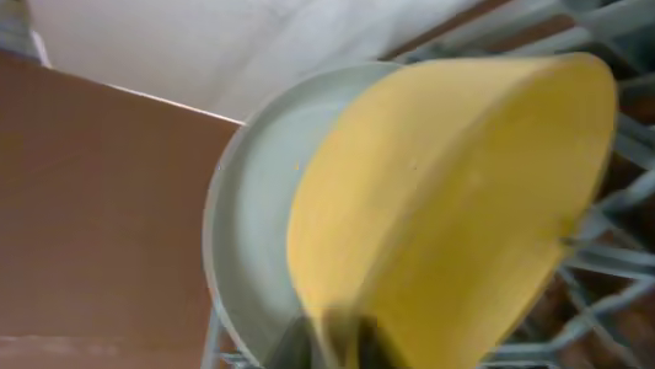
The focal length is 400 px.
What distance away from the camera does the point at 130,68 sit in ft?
1.966

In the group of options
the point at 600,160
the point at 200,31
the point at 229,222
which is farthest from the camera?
the point at 200,31

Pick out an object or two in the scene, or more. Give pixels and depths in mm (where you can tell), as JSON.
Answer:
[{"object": "bowl", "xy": [449, 207]}, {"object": "plate", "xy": [253, 233], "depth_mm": 211}]

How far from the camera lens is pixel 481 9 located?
1.143 feet

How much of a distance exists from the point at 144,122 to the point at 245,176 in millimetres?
581

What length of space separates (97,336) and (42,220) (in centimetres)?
20.2

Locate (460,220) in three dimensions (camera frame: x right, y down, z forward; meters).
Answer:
(0.056, 0.015, 0.166)

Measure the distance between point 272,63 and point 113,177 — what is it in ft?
1.180

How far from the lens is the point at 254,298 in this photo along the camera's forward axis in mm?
203

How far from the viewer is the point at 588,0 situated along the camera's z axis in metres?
0.170

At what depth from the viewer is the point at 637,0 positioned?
0.160 metres

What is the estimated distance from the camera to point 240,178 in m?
0.209

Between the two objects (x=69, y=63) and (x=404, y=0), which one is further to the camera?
(x=69, y=63)

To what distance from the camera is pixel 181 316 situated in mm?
703

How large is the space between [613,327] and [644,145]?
93 millimetres

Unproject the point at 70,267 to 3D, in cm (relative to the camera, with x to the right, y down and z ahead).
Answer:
(-40.5, 13.1, 63.3)

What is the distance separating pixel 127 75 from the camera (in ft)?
2.056

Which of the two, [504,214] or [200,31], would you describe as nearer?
[504,214]
